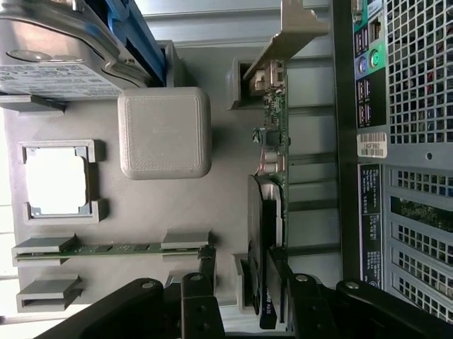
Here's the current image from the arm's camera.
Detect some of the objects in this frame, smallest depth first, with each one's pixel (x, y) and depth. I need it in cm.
- gray rounded square box: [165, 133], 8.6 cm
- blue plastic part: [125, 20], 10.7 cm
- silver hard drive: [59, 50], 10.9 cm
- gray plastic holder: [52, 293], 20.7 cm

